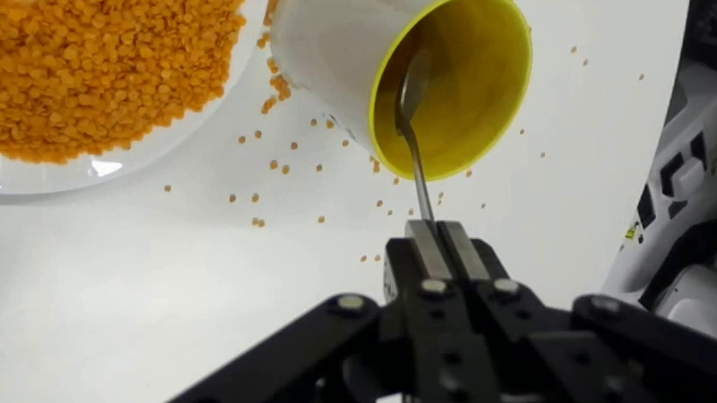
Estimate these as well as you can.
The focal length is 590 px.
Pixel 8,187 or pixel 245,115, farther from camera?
pixel 245,115
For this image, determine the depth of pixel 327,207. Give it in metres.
0.364 m
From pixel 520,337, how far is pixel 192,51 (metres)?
0.193 m
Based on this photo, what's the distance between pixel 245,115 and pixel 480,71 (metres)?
0.119 m
